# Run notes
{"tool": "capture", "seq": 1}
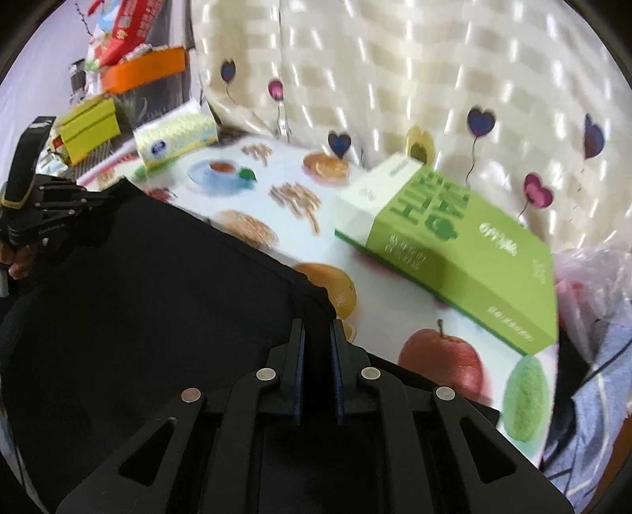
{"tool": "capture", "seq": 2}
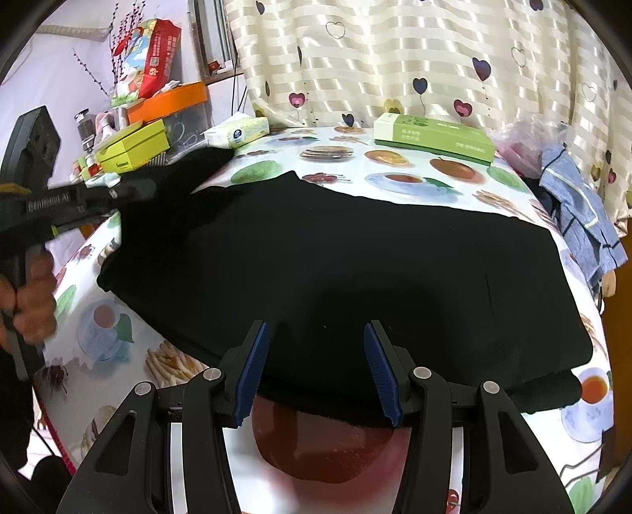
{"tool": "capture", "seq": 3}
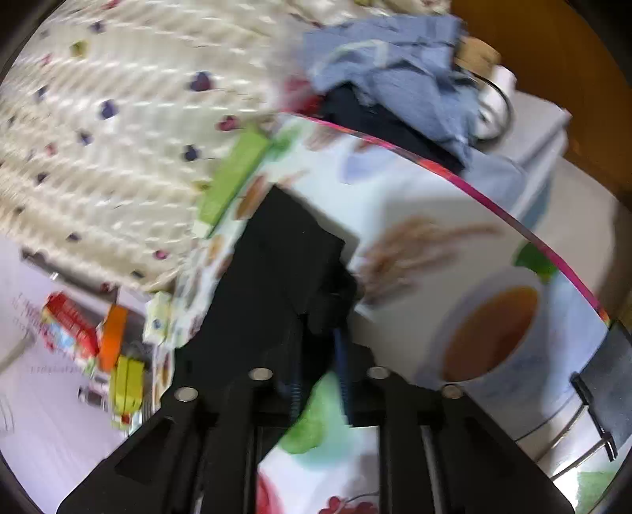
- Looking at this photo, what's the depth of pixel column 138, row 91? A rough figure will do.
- about 34 cm
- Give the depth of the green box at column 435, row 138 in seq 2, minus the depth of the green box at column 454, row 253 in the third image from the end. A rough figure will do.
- 19 cm
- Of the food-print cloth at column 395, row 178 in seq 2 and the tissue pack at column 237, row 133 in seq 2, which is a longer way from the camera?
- the tissue pack
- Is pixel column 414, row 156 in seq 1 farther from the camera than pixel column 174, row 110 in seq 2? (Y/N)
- N
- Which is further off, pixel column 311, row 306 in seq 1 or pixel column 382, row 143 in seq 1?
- pixel column 382, row 143 in seq 1
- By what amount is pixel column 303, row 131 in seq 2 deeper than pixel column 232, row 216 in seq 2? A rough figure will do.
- about 29 cm
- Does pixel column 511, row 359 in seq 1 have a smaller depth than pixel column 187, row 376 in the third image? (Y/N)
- Y
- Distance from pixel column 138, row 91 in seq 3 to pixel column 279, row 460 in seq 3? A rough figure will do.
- about 69 cm
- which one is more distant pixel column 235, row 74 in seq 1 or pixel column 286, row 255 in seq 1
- pixel column 235, row 74 in seq 1
